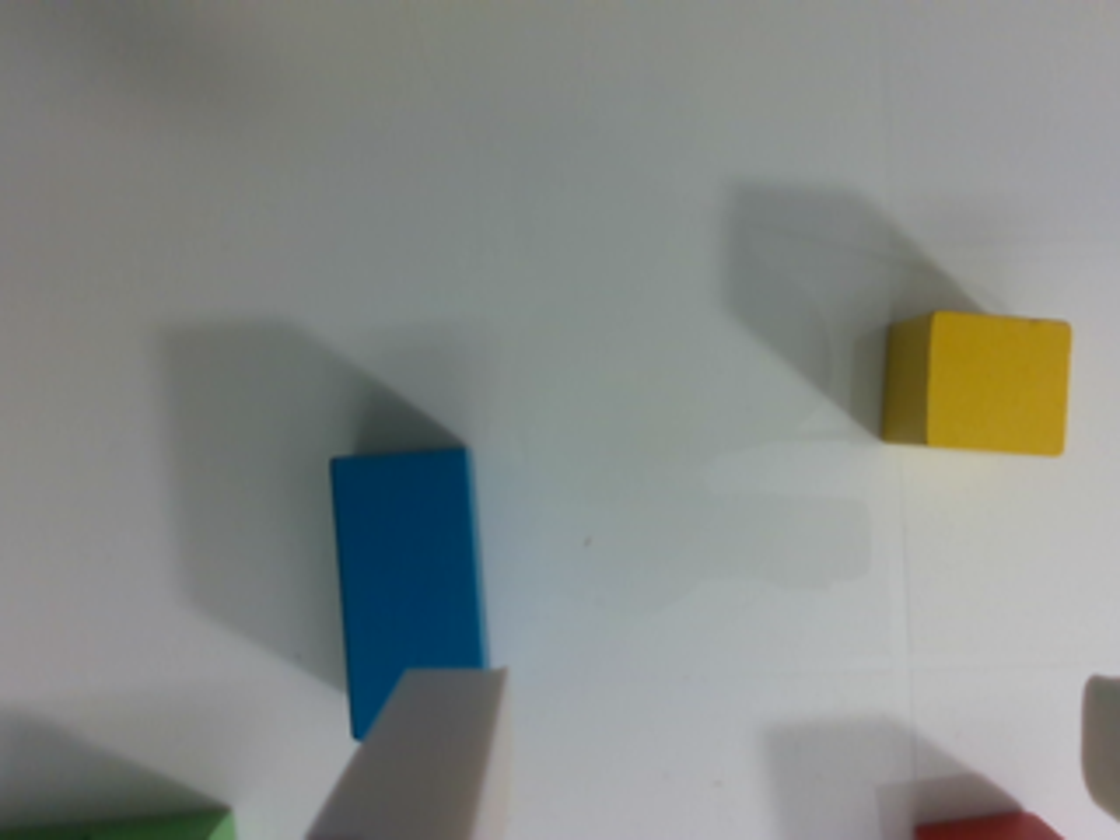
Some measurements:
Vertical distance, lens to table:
251 millimeters
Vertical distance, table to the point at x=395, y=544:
27 millimeters
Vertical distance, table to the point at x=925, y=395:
26 millimeters
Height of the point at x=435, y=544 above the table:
27 millimeters
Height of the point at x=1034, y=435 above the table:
28 millimeters
